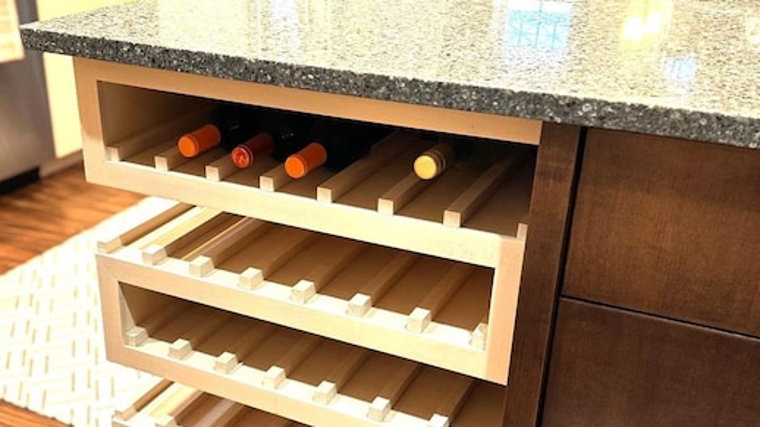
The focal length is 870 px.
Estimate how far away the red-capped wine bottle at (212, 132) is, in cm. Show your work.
Edge pixels: (179, 154), (254, 109)
Actual size ≈ 11.9 cm
Apparent size = √((254 − 179)² + (154 − 109)²) = 87 px
Distance = focal length × actual size ÷ apparent size = 870 × 11.9 ÷ 87 = 119.0 cm
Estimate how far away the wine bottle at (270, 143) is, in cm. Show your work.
Edge pixels: (232, 148), (309, 127)
Actual size ≈ 10.6 cm
Apparent size = √((309 − 232)² + (148 − 127)²) = 80 px
Distance = focal length × actual size ÷ apparent size = 870 × 10.6 ÷ 80 = 115.3 cm
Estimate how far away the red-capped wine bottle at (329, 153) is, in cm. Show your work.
Edge pixels: (285, 158), (386, 132)
Actual size ≈ 13.6 cm
Apparent size = √((386 − 285)² + (158 − 132)²) = 104 px
Distance = focal length × actual size ÷ apparent size = 870 × 13.6 ÷ 104 = 113.8 cm
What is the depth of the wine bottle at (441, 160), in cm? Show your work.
Edge pixels: (417, 178), (464, 138)
Actual size ≈ 6.8 cm
Apparent size = √((464 − 417)² + (178 − 138)²) = 62 px
Distance = focal length × actual size ÷ apparent size = 870 × 6.8 ÷ 62 = 95.4 cm
